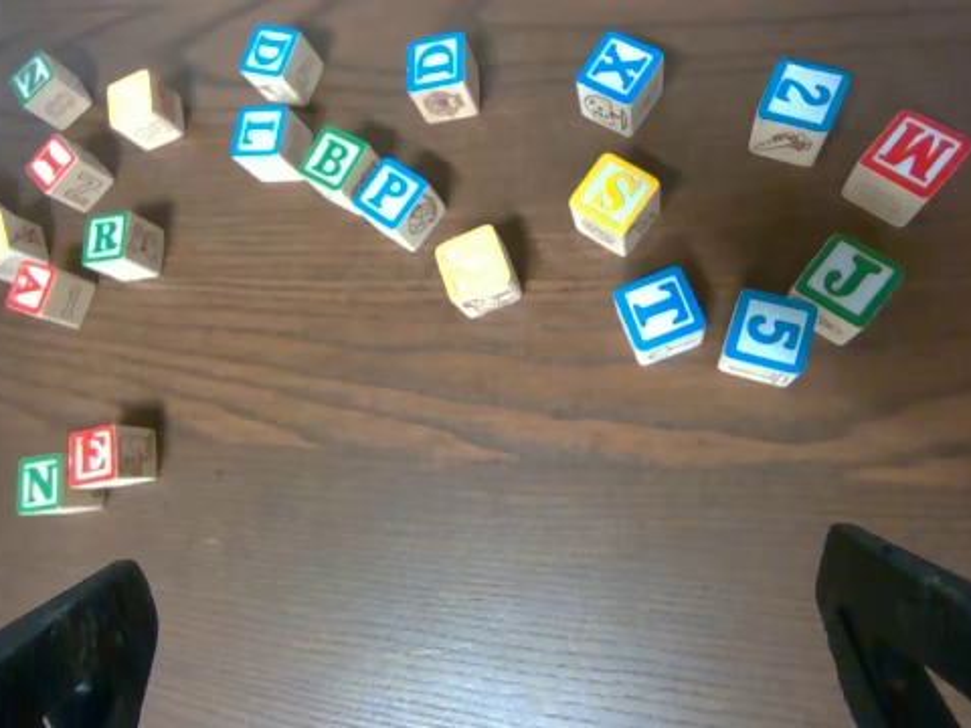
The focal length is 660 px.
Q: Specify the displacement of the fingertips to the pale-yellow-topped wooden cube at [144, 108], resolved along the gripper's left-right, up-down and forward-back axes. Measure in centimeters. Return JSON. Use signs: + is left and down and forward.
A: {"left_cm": 18.9, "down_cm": -4.7, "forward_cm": 33.4}
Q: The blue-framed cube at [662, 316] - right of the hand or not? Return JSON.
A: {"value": true}
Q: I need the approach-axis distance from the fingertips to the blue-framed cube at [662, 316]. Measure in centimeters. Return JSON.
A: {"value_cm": 18.5}
